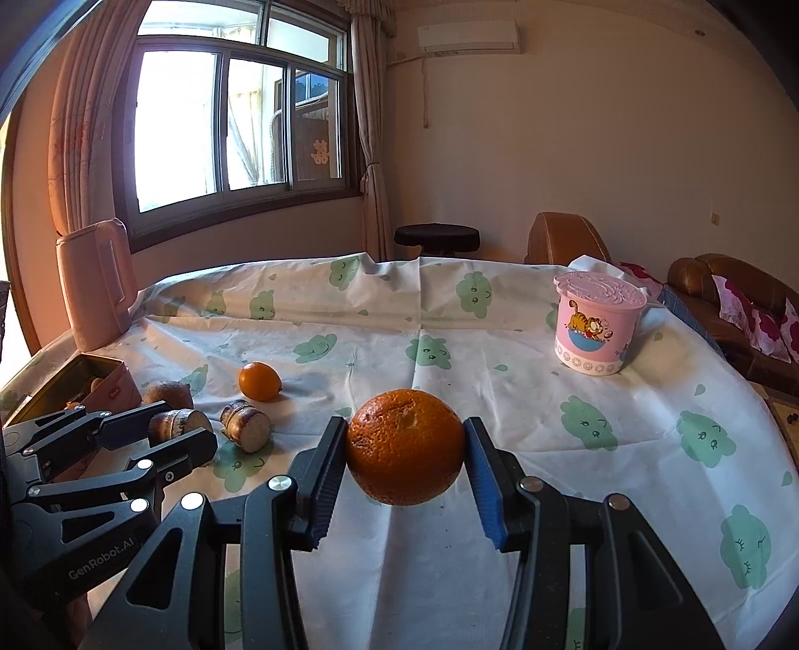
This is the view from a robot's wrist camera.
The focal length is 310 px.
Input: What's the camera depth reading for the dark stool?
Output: 1.909 meters
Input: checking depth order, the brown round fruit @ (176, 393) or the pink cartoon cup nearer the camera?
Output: the brown round fruit
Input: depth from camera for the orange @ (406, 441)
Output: 0.097 meters
